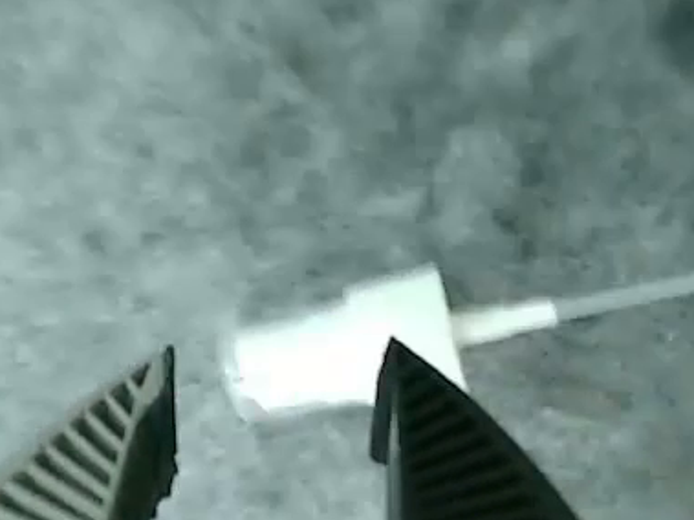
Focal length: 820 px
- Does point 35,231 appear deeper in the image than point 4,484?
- yep
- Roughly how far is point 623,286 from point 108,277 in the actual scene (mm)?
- 97 millimeters
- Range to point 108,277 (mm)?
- 158 millimeters
